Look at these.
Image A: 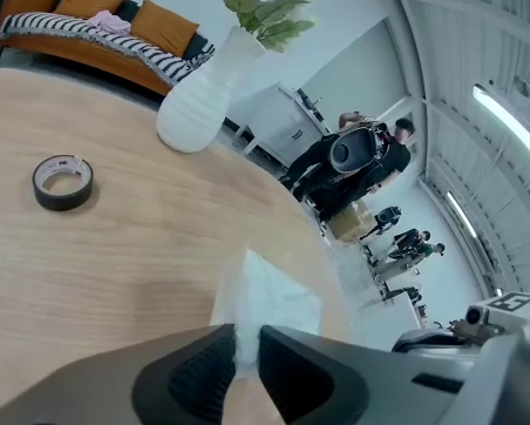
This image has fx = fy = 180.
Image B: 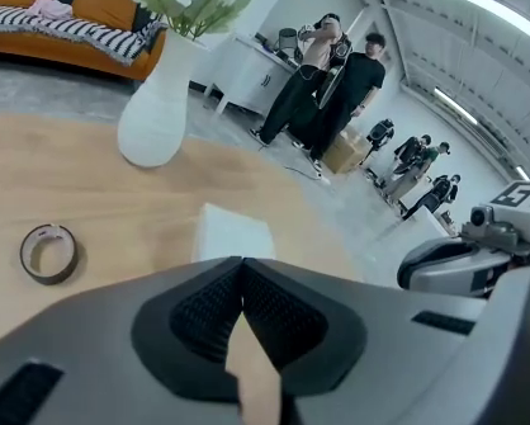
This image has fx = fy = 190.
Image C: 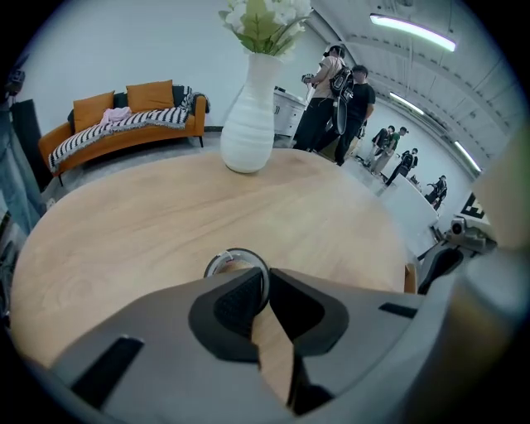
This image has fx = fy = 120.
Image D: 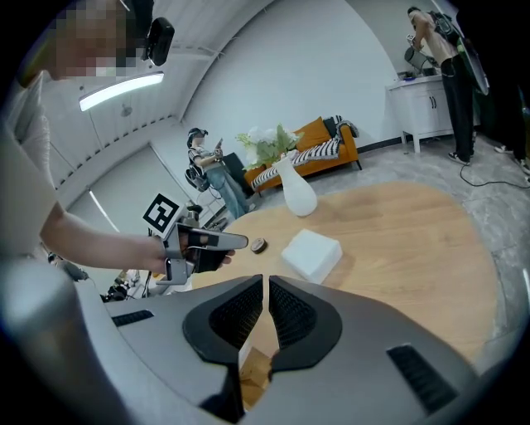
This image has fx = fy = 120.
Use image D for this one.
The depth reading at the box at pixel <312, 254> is 9.0 in.
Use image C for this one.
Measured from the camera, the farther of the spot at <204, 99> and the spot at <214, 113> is the spot at <214, 113>.
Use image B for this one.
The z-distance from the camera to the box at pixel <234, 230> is 9.4 in.
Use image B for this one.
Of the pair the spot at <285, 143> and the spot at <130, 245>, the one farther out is the spot at <285, 143>.
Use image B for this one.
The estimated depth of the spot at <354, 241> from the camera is 64.8 in.
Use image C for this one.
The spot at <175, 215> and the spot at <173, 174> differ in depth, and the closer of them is the spot at <175, 215>.
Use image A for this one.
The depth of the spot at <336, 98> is 91.3 in.
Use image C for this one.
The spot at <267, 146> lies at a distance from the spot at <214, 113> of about 76.4 in.
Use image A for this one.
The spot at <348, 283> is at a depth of 78.6 in.
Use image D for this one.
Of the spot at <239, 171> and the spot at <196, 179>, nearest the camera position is the spot at <196, 179>.
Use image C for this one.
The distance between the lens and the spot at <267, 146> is 8.4 in.
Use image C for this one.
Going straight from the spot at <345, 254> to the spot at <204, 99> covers 56.3 in.
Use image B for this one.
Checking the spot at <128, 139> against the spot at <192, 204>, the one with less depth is the spot at <128, 139>.
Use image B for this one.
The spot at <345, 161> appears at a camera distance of 104.5 in.
